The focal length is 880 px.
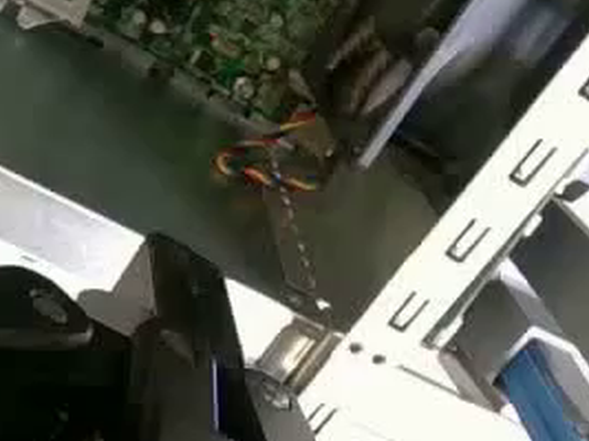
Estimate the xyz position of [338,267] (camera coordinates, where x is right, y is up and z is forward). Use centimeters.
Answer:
(1.2, -1.4, 25.4)

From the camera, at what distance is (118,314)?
123mm

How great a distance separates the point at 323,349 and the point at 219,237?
4.4 cm

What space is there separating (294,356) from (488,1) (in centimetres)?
9.7

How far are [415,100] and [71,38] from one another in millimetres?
162

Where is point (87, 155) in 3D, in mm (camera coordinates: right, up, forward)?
(-57, 18, 240)

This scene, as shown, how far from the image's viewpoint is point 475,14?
206 mm

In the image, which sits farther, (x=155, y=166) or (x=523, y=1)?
(x=155, y=166)

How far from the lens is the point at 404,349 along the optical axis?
0.732 ft

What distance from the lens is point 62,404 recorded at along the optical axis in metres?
0.104

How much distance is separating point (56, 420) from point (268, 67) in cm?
25.8

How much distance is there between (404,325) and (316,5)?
163 millimetres

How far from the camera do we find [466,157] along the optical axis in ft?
0.707

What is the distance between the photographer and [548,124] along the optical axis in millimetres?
202

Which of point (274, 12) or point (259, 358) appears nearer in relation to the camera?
point (259, 358)

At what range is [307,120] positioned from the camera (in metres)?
0.318

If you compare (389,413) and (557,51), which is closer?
(557,51)

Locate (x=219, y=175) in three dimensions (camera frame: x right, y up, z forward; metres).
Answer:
(-0.025, 0.015, 0.292)

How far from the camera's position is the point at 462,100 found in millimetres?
215

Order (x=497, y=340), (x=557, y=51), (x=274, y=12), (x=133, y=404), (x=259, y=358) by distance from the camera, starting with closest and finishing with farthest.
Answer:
(x=133, y=404) < (x=557, y=51) < (x=259, y=358) < (x=274, y=12) < (x=497, y=340)

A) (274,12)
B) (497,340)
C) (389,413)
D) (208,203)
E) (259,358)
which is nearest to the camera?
(259,358)

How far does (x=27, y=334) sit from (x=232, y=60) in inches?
10.25

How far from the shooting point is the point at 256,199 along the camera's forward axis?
29.0 centimetres
